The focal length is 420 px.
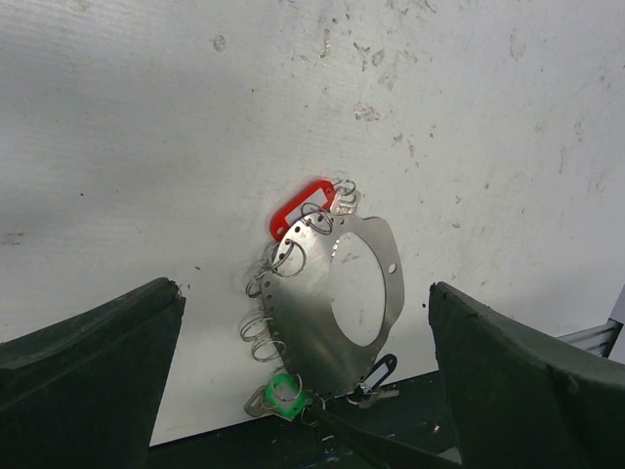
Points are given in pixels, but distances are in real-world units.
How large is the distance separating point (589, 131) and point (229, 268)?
1.327 ft

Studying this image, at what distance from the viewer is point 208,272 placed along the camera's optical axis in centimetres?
24.1

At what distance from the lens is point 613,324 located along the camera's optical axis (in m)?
0.730

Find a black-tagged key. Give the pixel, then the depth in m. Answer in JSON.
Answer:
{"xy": [377, 376], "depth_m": 0.374}

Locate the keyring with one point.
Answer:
[315,313]

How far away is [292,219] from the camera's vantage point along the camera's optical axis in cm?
26.0

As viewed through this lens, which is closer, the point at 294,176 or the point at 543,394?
the point at 543,394

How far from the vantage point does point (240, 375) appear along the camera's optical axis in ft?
0.930

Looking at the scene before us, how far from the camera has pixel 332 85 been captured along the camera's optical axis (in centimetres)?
24.3

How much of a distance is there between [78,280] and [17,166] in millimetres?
59

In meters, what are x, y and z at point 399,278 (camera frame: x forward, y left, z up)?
(0.342, -0.071, -0.036)

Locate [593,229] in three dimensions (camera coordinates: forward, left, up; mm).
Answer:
(528, -356, 7)

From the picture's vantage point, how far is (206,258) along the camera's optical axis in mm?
238

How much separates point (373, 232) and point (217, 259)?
0.386ft

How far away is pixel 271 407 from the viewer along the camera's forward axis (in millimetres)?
308

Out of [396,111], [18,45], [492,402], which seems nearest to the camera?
[492,402]

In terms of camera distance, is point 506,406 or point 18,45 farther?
point 18,45

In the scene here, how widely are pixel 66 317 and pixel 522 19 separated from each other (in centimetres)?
36.0

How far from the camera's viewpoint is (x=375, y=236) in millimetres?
308

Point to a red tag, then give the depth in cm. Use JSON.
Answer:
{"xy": [296, 204], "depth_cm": 25.7}
